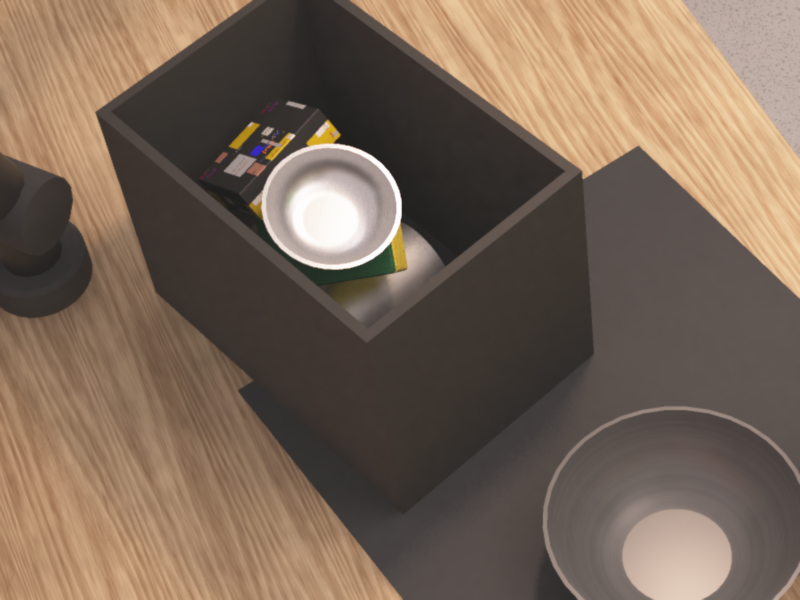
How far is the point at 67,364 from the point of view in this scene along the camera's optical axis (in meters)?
1.699

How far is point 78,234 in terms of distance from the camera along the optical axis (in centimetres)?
173.5

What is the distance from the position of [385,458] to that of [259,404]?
0.163m

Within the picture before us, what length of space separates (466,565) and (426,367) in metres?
0.165

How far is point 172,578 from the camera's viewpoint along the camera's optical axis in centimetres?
157.1

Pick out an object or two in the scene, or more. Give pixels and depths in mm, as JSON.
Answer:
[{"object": "bowl", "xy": [331, 206], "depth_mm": 1562}]

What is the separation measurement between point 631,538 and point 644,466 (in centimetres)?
5.4

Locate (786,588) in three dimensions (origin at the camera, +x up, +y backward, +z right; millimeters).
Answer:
(-195, -1445, 261)

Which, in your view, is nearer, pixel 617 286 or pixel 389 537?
pixel 389 537

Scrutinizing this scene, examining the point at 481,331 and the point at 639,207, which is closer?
the point at 481,331

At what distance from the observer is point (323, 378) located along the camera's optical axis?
1.525 metres

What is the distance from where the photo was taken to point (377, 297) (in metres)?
1.618

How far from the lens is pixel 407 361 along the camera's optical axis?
1455 millimetres

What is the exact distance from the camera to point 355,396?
1.493m

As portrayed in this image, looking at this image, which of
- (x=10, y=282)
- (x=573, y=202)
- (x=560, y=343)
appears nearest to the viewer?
(x=573, y=202)

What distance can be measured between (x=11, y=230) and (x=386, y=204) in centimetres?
30.2

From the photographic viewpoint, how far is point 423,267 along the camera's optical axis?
1629 millimetres

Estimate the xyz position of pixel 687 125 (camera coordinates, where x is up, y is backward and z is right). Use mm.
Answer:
(145, -1776, 239)
